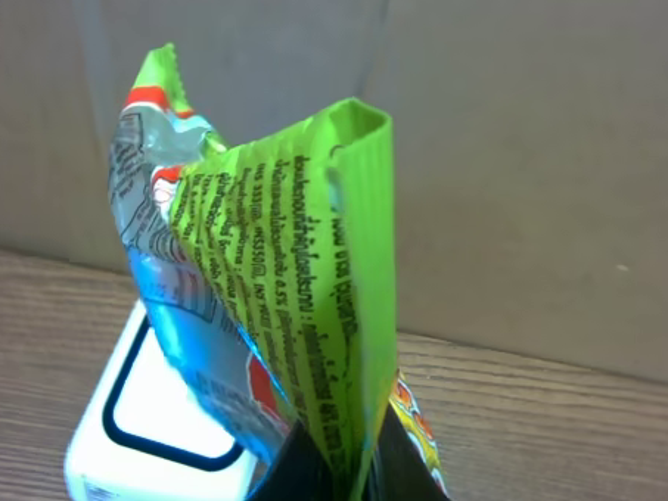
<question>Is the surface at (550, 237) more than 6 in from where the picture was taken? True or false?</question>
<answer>True</answer>
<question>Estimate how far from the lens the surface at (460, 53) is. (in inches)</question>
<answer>8.6 in</answer>
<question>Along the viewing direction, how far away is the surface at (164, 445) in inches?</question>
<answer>9.4 in</answer>
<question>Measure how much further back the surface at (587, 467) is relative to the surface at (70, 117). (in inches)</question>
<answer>1.8 in</answer>
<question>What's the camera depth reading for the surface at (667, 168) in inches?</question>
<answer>9.7 in</answer>
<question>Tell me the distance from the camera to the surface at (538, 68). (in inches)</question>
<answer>8.6 in</answer>
